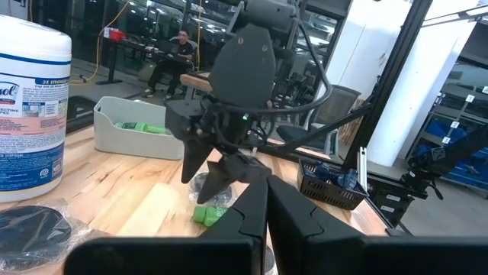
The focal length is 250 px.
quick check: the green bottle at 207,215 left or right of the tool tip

Left

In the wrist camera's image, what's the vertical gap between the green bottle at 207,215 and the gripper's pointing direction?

Down: 18 cm

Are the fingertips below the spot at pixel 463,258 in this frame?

No

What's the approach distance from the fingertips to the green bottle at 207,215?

21 cm

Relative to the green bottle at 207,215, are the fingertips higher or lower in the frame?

Higher

